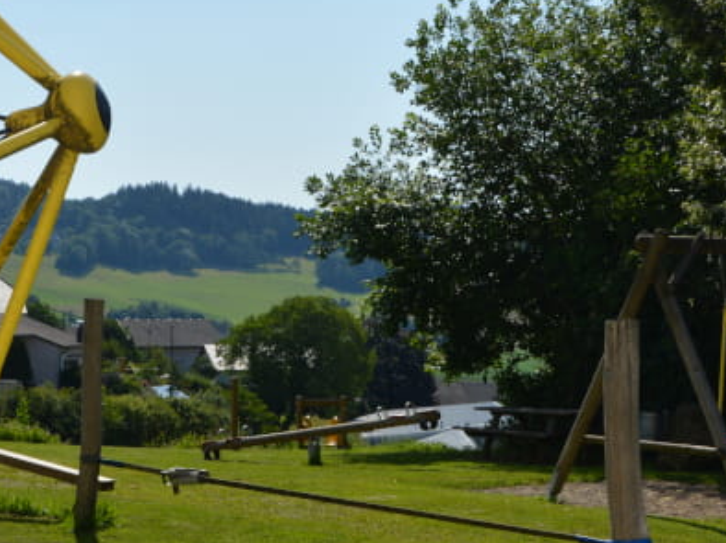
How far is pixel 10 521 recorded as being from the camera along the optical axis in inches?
432

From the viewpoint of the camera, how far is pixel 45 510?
11389 mm

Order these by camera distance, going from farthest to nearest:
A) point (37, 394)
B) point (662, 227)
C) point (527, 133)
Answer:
1. point (37, 394)
2. point (527, 133)
3. point (662, 227)

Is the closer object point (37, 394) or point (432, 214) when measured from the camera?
point (432, 214)

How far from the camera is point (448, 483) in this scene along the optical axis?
652 inches

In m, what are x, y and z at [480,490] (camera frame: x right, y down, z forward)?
(1.35, 2.55, 15.86)

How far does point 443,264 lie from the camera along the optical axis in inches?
1002

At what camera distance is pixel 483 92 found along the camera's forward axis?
2608cm

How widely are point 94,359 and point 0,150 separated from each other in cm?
702

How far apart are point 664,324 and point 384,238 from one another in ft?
20.3

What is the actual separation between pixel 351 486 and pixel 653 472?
5428 millimetres

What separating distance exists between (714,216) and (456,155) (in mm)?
9117

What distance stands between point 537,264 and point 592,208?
2126mm

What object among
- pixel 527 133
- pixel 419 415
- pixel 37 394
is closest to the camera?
pixel 419 415

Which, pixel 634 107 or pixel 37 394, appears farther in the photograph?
pixel 37 394

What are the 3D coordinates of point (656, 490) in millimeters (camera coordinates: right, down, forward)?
(3398, 2546, 16005)

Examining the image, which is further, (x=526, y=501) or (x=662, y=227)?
(x=662, y=227)

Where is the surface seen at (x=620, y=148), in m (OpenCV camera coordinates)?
(4.59, -2.21, 24.74)

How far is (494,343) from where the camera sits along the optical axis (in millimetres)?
25924

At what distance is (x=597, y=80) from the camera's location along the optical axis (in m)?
25.4

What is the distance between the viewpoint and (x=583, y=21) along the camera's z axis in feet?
86.9

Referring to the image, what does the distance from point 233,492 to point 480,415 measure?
5015cm

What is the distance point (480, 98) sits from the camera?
26.1 metres
